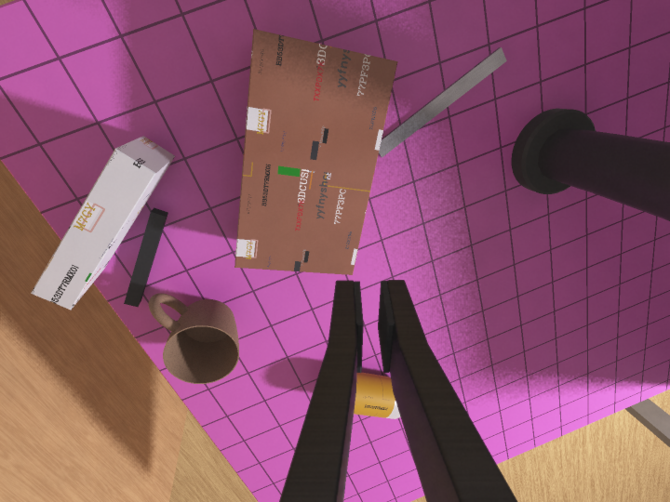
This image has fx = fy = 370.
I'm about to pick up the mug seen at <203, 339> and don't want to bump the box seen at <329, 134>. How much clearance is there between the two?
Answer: 6.8 centimeters
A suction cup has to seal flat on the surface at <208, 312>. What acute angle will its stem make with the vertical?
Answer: 84 degrees
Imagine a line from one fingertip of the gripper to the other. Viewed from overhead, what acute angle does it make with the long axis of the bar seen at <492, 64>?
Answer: 35 degrees
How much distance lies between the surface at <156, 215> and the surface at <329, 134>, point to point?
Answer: 17.9 centimeters
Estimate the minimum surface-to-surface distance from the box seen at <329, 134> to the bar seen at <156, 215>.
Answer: 6.6 centimeters
